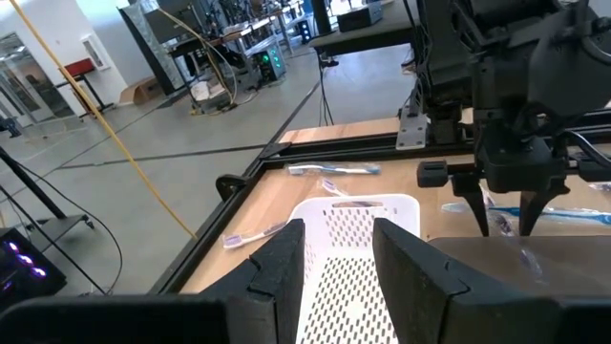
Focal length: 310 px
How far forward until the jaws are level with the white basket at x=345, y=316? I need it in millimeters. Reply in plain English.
Only counting the approach direction, the white basket at x=345, y=316 is forward of the fingertip plane by 161 millimeters.
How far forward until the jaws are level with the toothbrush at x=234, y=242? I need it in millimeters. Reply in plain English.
Only counting the approach direction, the toothbrush at x=234, y=242 is forward of the fingertip plane by 318 millimeters.
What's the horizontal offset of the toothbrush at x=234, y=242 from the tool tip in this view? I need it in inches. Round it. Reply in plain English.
The horizontal offset in the image from the tool tip to the toothbrush at x=234, y=242 is 5 inches left.
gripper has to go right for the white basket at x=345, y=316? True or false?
True.
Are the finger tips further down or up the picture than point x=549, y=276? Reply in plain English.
In the picture, the finger tips appear further up.
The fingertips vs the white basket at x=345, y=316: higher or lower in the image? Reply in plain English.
The fingertips are higher in the image.
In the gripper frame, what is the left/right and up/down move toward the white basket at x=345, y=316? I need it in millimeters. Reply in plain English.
Aligning the claw with the white basket at x=345, y=316 in the tool frame takes 29 millimeters right and 198 millimeters down.
